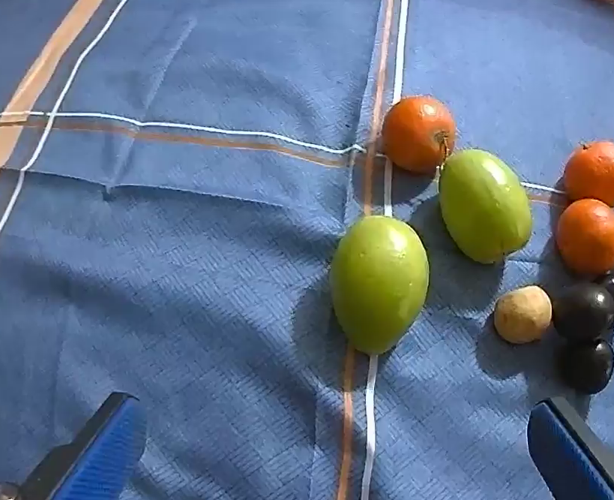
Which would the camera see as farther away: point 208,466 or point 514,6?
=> Point 514,6, by depth.
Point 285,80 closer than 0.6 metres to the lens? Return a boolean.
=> true
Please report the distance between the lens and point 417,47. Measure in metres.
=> Approximately 0.303 metres.
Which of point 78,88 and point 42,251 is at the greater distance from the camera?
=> Point 78,88 is deeper.
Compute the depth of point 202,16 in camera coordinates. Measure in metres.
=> I'd say 0.323 metres.
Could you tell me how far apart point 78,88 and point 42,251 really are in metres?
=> Best guess: 0.134 metres.
